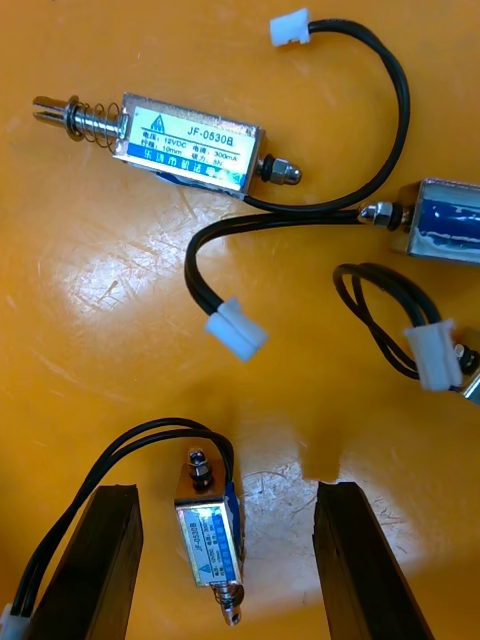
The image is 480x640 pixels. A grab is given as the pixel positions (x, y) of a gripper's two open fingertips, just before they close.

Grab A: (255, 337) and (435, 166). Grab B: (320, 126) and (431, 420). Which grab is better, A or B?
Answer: B

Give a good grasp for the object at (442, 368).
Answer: [[335, 373], [470, 285]]

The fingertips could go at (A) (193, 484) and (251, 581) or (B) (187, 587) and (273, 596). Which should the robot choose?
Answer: B

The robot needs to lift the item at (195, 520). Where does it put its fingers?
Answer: [[163, 540], [285, 527]]

